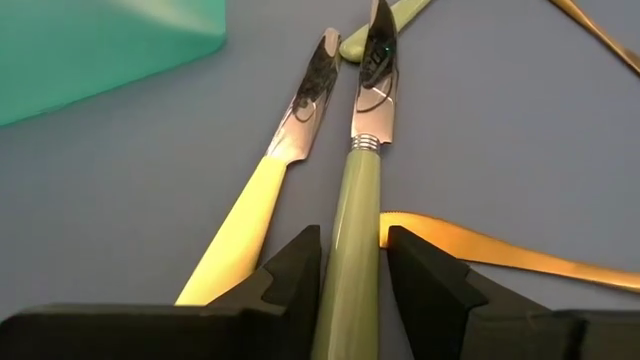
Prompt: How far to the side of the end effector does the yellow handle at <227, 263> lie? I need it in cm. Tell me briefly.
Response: Probably 3.7 cm left.

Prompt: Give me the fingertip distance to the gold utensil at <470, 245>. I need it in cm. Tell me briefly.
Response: Close to 3.7 cm.

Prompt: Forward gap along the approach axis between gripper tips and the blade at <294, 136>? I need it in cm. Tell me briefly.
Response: 2.1 cm ahead.

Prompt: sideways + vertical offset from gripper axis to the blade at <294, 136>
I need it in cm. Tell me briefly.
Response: Just 2.1 cm left and 3.1 cm up.

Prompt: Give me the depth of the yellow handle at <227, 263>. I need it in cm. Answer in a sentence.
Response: It's 9.1 cm away.

